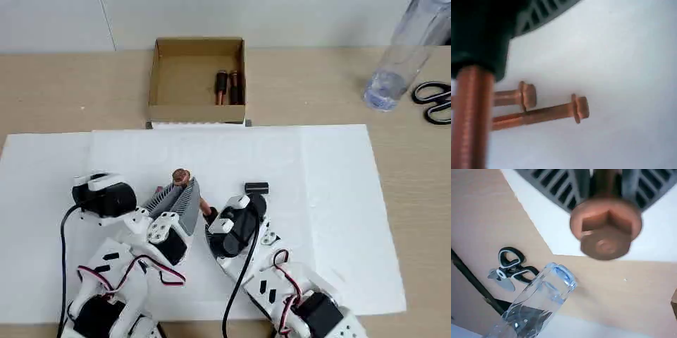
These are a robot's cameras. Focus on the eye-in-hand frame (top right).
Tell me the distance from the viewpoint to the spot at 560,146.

Roughly 18.9 centimeters.

